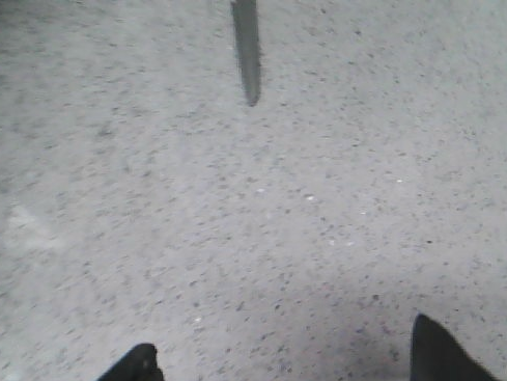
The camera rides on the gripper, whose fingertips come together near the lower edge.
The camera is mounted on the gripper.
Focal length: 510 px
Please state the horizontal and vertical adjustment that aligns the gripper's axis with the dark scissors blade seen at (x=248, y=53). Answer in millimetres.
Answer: Left 25 millimeters / up 66 millimeters.
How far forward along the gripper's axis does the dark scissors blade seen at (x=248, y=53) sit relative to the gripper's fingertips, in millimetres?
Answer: 236 millimeters.
